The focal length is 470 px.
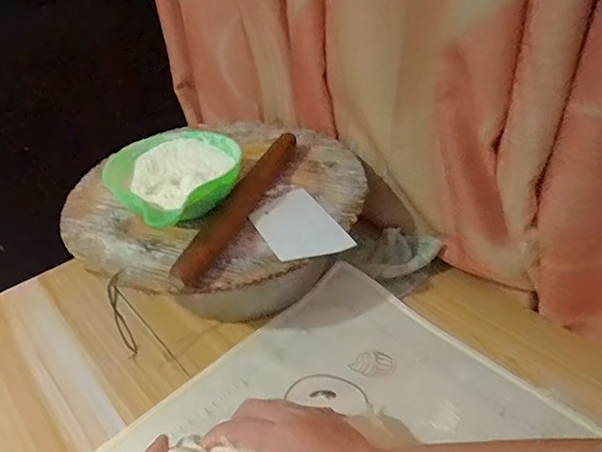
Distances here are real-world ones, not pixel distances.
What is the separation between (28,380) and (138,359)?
123mm

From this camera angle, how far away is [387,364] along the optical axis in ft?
1.682

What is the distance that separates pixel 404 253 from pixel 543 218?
0.210m

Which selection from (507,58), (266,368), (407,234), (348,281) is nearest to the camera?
(507,58)

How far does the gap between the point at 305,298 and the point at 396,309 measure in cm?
11.3

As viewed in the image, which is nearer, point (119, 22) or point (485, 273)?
point (485, 273)

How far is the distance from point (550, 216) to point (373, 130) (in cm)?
24.0

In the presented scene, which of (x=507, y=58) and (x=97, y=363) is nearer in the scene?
(x=507, y=58)

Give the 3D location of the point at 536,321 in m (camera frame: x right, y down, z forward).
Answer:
(0.280, 0.113, 0.554)

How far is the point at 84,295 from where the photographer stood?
0.631m

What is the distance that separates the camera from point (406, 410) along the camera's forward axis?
467 mm

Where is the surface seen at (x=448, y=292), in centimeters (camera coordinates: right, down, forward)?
(18.8, 8.4, 59.4)

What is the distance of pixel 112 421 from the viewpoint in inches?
18.86

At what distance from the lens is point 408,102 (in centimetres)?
54.3

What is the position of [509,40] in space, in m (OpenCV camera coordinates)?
(0.176, -0.156, 0.394)

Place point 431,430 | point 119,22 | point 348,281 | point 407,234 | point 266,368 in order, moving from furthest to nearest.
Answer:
1. point 119,22
2. point 407,234
3. point 348,281
4. point 266,368
5. point 431,430

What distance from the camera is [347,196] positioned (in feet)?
1.823

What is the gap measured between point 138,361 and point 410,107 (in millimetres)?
427

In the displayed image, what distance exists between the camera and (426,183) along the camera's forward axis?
578mm

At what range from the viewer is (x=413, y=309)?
57.6 cm

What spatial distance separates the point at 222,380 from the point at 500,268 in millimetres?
339

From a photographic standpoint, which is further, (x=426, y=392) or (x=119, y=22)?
(x=119, y=22)

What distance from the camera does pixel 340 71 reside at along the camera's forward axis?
0.588 meters
